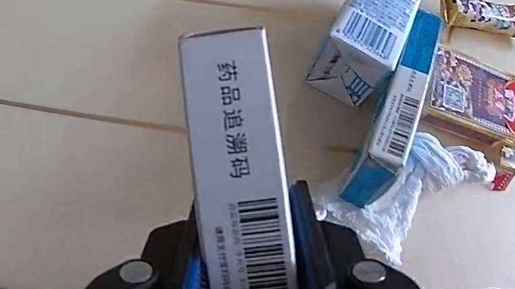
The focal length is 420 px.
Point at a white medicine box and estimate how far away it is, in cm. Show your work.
Position in the image: (237, 172)
Endpoints: (197, 216), (290, 204)
Apparent span = √((290 - 197)² + (216 - 204)²) = 94 px
Real span ≈ 2.0 cm
Distance from the camera = focal length × real span / apparent span = 420 × 2.0 / 94 = 8.9 cm
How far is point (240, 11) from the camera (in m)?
0.293
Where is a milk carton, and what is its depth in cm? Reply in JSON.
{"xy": [369, 28], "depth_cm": 21.9}
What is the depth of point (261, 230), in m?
0.084
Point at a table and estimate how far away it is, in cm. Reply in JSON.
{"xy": [17, 37], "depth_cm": 26.1}
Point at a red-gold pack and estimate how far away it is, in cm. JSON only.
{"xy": [484, 95], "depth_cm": 26.4}
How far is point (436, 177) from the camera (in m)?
0.231
